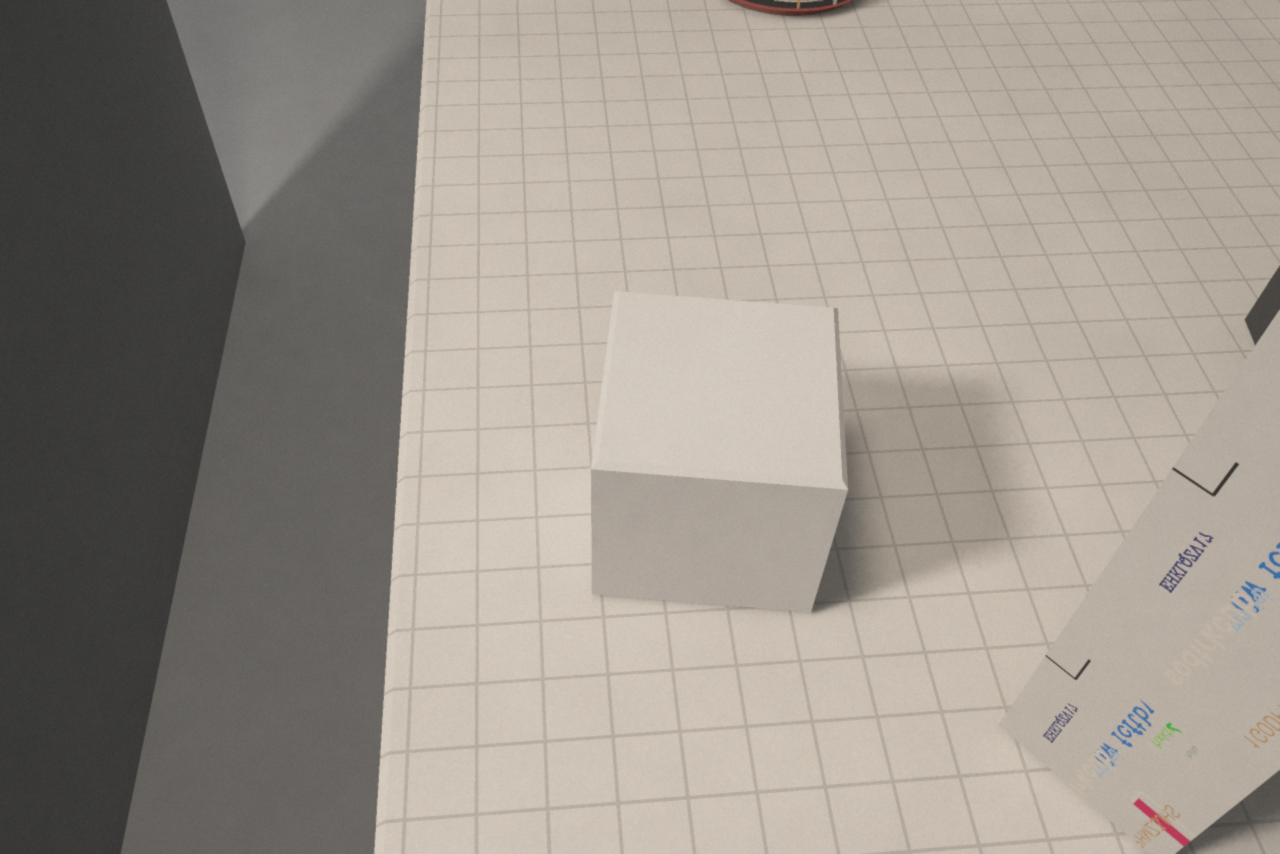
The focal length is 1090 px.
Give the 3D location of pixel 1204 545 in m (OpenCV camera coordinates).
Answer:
(0.078, 0.016, 0.151)

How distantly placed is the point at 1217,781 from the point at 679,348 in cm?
11.7

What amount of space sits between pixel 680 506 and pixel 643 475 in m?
0.011

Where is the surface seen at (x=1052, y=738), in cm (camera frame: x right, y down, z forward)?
(7.6, 5.8, 20.1)

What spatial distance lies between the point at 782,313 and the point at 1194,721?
10.2cm

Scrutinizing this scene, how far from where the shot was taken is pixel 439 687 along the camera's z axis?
215mm

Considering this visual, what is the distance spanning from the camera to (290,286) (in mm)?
1383

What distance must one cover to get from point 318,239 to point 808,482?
1.353 metres

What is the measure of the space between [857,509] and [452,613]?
0.302 ft

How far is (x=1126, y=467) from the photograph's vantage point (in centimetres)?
25.5

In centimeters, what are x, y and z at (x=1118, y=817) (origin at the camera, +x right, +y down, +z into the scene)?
(8.7, 7.1, 19.9)

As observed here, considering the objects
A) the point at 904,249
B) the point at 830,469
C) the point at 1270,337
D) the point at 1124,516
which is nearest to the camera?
the point at 1270,337

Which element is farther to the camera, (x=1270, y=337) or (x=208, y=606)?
(x=208, y=606)

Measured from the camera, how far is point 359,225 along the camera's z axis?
146.1 cm

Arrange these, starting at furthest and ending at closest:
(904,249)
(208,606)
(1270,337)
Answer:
(208,606) > (904,249) > (1270,337)

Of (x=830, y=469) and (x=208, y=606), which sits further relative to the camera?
(x=208, y=606)

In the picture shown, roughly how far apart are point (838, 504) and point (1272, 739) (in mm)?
75

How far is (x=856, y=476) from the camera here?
0.251 metres

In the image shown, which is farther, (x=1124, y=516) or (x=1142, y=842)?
(x=1124, y=516)

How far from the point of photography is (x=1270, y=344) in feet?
0.420

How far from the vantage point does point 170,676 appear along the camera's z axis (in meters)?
1.043

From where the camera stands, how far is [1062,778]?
206mm

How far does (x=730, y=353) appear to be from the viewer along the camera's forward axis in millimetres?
212
